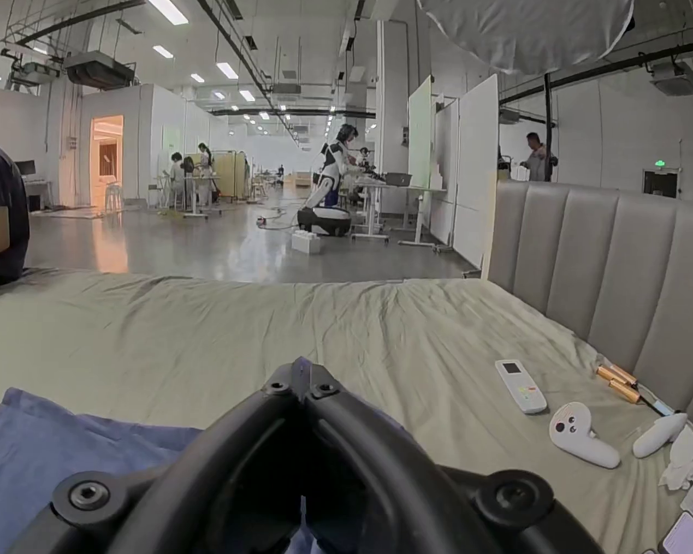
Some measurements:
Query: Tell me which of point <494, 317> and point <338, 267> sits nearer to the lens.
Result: Point <494, 317>.
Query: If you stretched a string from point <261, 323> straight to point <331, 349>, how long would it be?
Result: Roughly 17.9 centimetres.
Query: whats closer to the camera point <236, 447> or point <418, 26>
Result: Point <236, 447>.
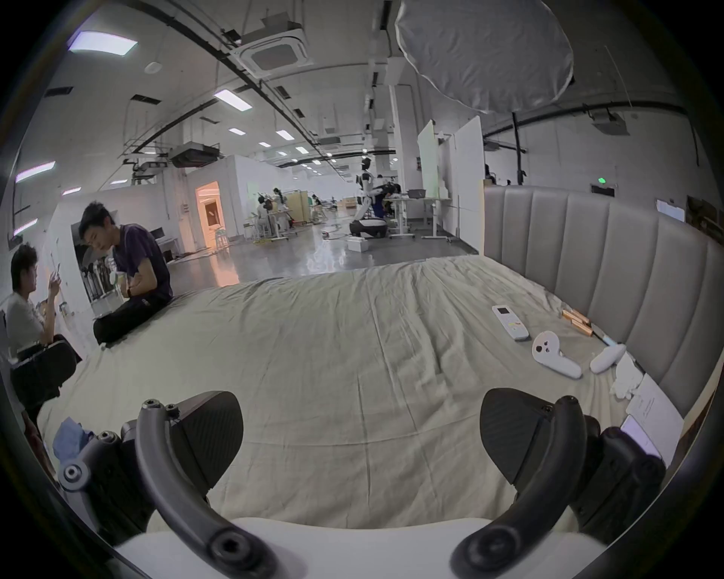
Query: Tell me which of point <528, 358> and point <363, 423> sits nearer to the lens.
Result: Point <363, 423>.
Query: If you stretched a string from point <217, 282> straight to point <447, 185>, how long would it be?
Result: Roughly 422.2 centimetres.
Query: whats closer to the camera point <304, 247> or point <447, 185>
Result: Point <447, 185>.
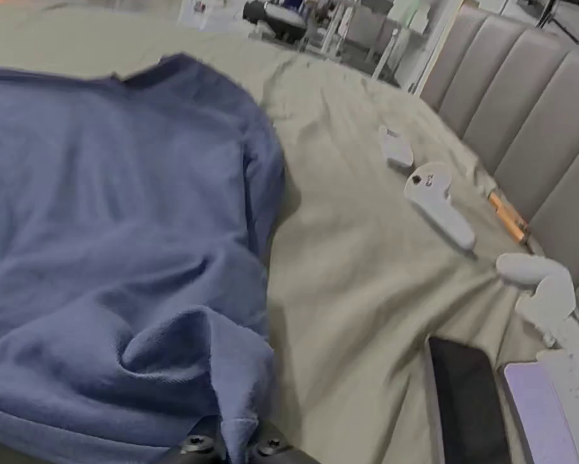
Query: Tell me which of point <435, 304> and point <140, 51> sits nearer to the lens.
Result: Point <435, 304>.
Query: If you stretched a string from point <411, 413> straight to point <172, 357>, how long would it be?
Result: Roughly 17.0 centimetres.
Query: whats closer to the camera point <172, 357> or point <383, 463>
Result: Point <172, 357>.
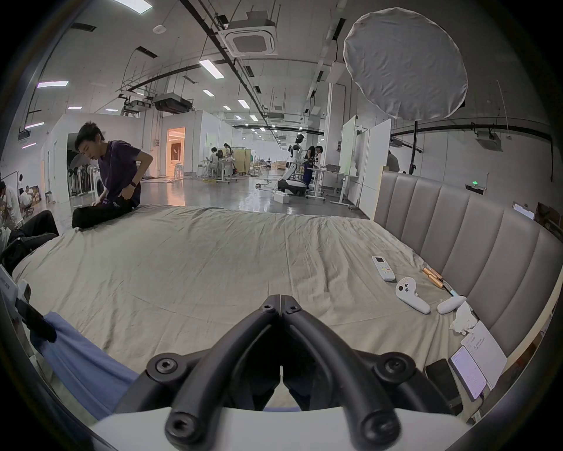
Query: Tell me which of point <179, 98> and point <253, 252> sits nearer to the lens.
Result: Point <253, 252>.
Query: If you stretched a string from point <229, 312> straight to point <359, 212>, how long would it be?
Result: Roughly 347.1 centimetres.
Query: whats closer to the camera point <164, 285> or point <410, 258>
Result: Point <164, 285>.
